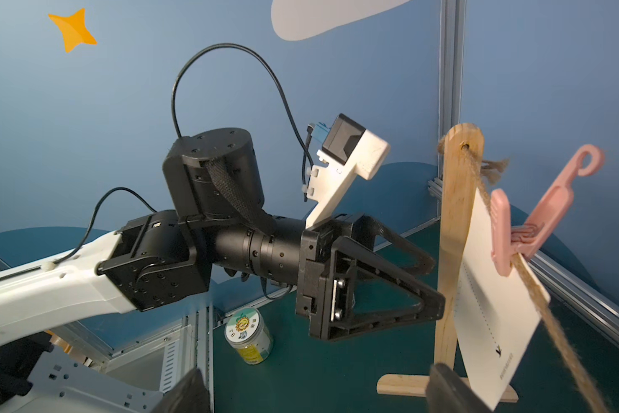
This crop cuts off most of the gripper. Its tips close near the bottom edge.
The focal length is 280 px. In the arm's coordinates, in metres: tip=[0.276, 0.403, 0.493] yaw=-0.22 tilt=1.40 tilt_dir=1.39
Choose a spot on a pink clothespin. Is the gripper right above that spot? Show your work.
Pink clothespin: pixel (523, 239)
Going straight down, the gripper lands: below the image
Gap right in the image ≈ 0.116 m
Gap up in the image ≈ 0.078 m
Image right, in the arm's axes = (cos(yaw), sin(yaw)) = (cos(-0.22), sin(-0.22)) = (0.976, -0.218)
Image up, in the arm's axes = (-sin(yaw), cos(yaw)) = (0.218, 0.976)
Move = gap right × image right + gap up × image up = 0.116 × (0.976, -0.218) + 0.078 × (0.218, 0.976) = (0.130, 0.051) m
New position = tip + move = (0.276, 0.403) + (0.130, 0.051) = (0.406, 0.454) m
Distance to move = √(0.130² + 0.051²) = 0.140 m
Lined up (within 0.02 m)? 0.140 ≥ 0.02, so no
